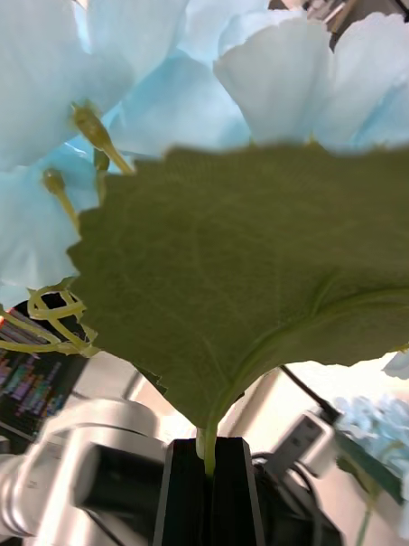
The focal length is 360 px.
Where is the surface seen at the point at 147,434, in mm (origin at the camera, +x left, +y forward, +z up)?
(45, 280, -128)

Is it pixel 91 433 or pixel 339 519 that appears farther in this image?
pixel 339 519

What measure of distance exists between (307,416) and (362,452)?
0.062m

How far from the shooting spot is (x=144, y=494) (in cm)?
21.1

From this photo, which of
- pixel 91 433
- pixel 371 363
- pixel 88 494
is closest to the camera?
pixel 88 494

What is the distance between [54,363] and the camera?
73.58 inches

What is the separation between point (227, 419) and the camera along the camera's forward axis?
0.615 m

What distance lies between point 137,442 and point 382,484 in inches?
8.24

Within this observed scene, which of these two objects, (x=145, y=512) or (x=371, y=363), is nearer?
(x=145, y=512)

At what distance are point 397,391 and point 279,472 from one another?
0.211m

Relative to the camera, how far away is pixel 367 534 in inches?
14.49

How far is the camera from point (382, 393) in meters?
0.439

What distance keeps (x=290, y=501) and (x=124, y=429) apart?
0.149 metres

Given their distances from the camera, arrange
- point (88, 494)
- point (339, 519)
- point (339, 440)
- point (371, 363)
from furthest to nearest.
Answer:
point (371, 363) → point (339, 519) → point (339, 440) → point (88, 494)

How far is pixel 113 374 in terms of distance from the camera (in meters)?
2.347

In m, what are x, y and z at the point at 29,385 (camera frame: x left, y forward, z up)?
(0.874, 1.753, -0.562)

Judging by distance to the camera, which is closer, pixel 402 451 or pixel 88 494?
pixel 88 494

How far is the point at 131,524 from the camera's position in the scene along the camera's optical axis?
0.685ft

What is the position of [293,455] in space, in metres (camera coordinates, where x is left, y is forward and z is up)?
(-0.078, 0.307, -0.158)

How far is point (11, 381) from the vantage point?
1.711 m

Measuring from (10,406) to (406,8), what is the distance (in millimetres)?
3917

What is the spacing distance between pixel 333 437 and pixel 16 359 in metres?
1.818

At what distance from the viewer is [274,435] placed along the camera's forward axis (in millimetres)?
551
